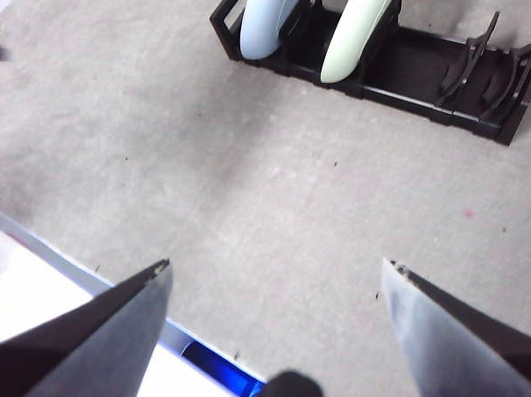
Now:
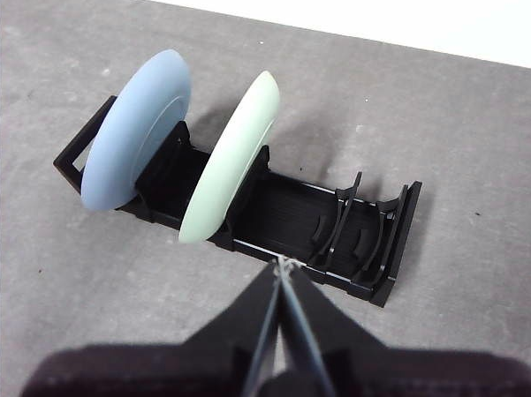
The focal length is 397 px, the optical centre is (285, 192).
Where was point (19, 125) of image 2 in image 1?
[171, 1]
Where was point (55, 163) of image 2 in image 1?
[211, 19]
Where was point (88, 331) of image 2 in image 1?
[242, 158]
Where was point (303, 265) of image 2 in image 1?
[430, 107]
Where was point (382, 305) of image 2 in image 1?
[507, 143]
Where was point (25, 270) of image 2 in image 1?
[188, 114]
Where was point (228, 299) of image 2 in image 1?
[357, 138]
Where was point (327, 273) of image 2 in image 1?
[454, 113]
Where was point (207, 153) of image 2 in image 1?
[337, 12]
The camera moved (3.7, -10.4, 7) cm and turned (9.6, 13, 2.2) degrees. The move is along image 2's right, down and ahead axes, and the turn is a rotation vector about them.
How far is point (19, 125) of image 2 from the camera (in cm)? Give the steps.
Match in image 1: (171, 1)
Lens distortion: small
Corrected for the turn = (171, 1) rotated by (-9.6, -13, -2.2) degrees = (70, 70)
Parallax in y = 70 − 125 = -55 px
Pixels from centre = 70 − 192 = -122 px
Depth = (focal length × move down − pixels from centre × move ahead) / parallax = (397 × (-10.4) − (-122) × 7) / (-55) = (-4128.8 − (-854)) / (-55) = -3274.8 / (-55) = 59.5 cm
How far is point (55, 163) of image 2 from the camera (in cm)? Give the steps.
Match in image 1: (211, 19)
Lens distortion: small
Corrected for the turn = (211, 19) rotated by (-9.6, -13, -2.2) degrees = (114, 89)
Parallax in y = 89 − 163 = -74 px
Pixels from centre = 89 − 192 = -103 px
Depth = (focal length × move down − pixels from centre × move ahead) / parallax = (397 × (-10.4) − (-103) × 7) / (-74) = (-4128.8 − (-721)) / (-74) = -3407.8 / (-74) = 46.1 cm
